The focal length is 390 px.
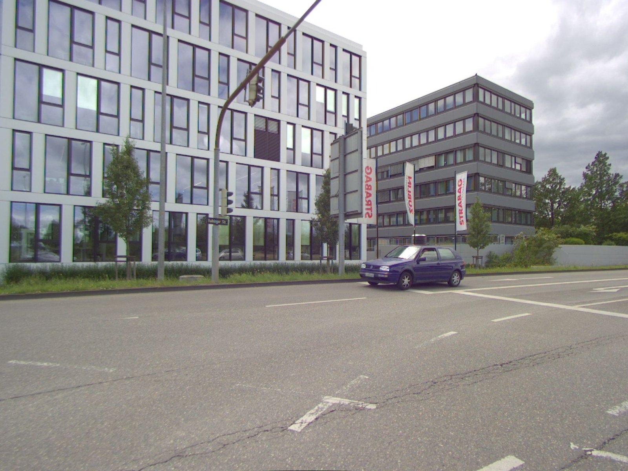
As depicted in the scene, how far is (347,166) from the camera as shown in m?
16.0

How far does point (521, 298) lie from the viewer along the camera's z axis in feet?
33.1

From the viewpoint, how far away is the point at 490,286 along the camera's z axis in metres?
12.6

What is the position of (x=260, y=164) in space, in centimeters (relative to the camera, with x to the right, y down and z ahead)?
(-382, -488, 2768)

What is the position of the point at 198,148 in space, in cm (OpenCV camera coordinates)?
(-752, -542, 2497)

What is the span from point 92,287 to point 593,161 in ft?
256

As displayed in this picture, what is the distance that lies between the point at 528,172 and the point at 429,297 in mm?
49998

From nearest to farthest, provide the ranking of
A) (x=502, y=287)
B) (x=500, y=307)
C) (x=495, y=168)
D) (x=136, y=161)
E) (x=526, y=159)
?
(x=500, y=307), (x=502, y=287), (x=136, y=161), (x=495, y=168), (x=526, y=159)

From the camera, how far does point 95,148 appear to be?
70.6 feet

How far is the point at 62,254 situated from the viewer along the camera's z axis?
2046 centimetres

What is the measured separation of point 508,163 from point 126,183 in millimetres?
47526

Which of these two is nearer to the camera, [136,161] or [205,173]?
[136,161]

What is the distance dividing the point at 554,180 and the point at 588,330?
76356 millimetres

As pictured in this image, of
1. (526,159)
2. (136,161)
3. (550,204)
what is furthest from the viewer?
(550,204)

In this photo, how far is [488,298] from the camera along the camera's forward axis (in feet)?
33.2

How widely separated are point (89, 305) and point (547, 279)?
616 inches

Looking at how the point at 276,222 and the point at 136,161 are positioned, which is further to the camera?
the point at 276,222

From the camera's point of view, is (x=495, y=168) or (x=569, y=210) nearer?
(x=495, y=168)

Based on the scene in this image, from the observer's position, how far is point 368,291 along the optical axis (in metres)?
11.0

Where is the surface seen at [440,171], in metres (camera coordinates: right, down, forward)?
(15.74, -7.70, 48.33)

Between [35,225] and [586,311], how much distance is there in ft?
77.1

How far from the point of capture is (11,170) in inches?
767

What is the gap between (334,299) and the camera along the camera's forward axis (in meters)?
9.51
